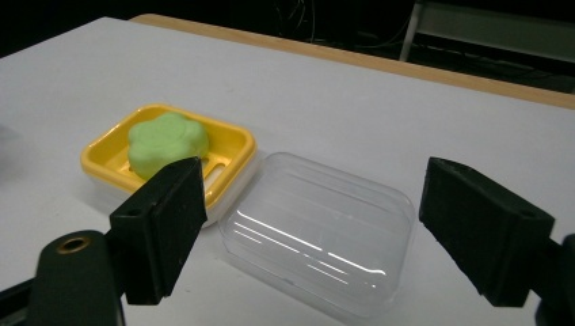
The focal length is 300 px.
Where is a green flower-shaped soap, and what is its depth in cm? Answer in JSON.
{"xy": [168, 139], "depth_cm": 23.3}
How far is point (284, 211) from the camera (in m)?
0.24
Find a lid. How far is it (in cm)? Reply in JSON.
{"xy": [318, 224], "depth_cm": 22.8}
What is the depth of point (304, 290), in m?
0.19
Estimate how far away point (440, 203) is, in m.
0.09
